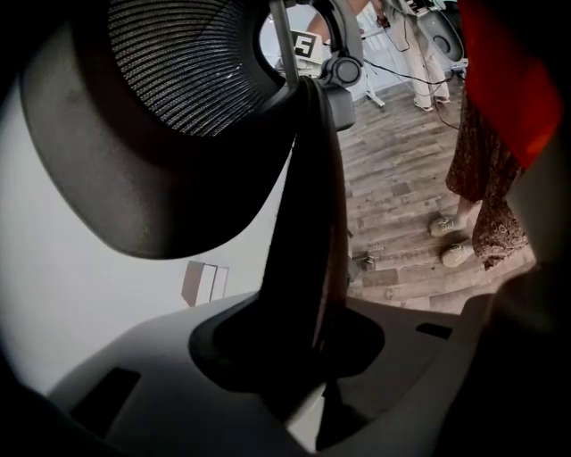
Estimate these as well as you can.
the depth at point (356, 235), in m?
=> 0.942 m from the camera.
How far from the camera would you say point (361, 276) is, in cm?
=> Maybe 82.7 cm.
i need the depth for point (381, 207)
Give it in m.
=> Point (381, 207) sits about 0.867 m away.
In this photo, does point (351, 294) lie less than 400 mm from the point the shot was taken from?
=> no
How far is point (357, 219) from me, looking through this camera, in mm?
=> 974 mm or so.
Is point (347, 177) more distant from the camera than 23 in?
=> yes
